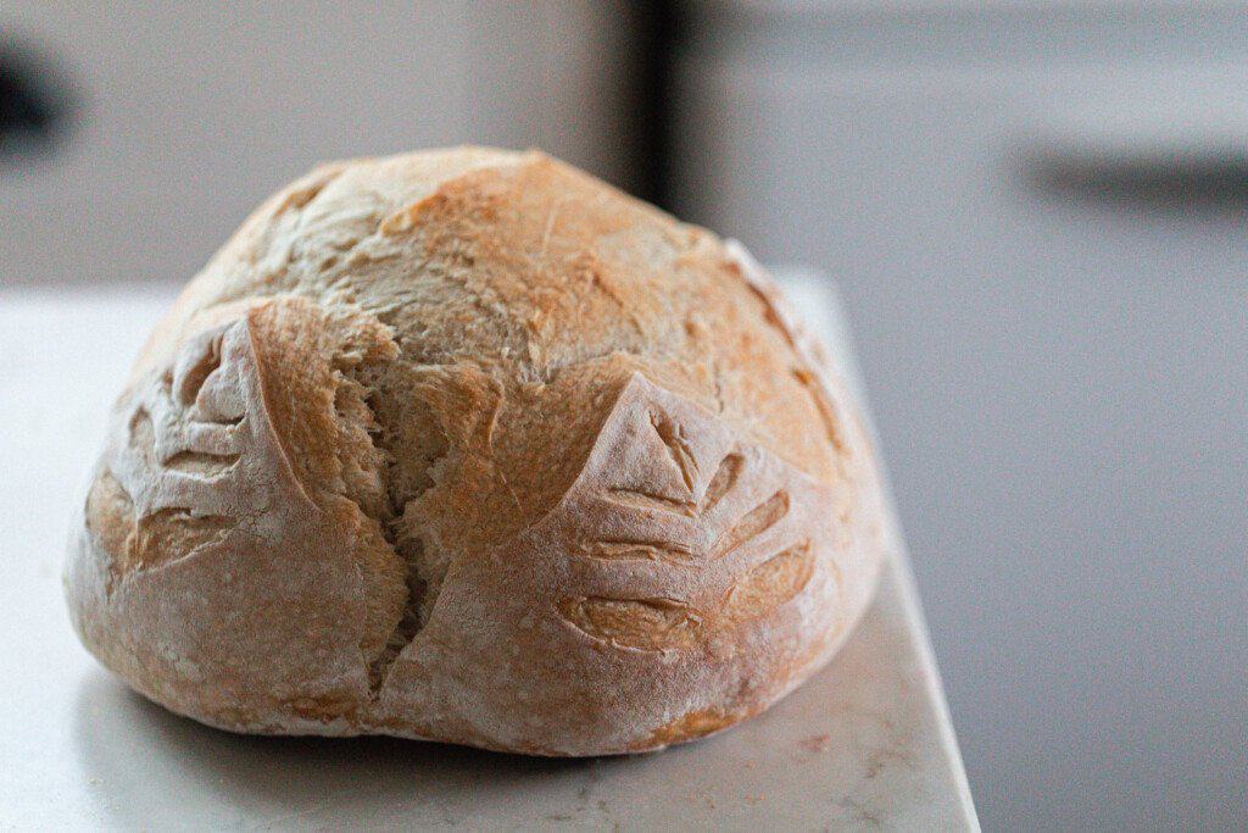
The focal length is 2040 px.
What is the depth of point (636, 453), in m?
0.545
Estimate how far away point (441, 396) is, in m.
0.551
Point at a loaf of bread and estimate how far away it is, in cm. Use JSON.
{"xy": [477, 473], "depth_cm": 54.2}
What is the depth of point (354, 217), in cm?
59.4
